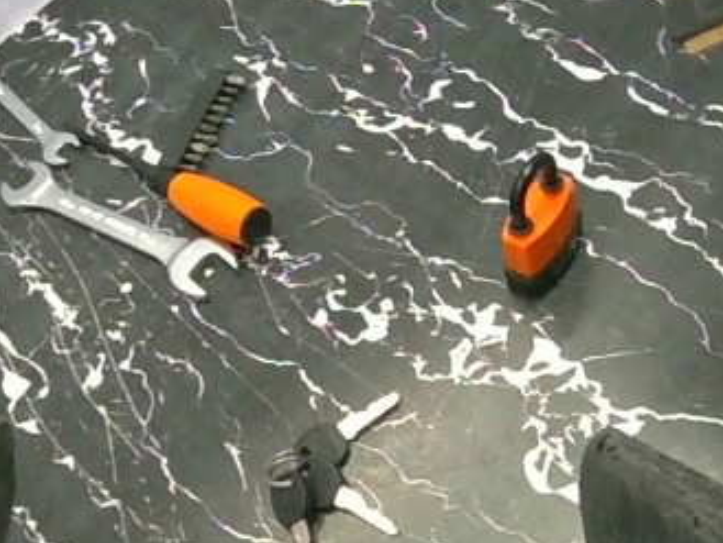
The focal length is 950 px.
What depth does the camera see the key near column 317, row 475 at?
Somewhere near 0.423 metres.
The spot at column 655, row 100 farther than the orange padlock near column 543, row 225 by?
Something like 0.073 metres.
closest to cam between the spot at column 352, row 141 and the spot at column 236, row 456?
The spot at column 236, row 456 is nearer the lens.
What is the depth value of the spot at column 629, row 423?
I'd estimate 0.408 metres.
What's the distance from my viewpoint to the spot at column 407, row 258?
0.483 metres or so.
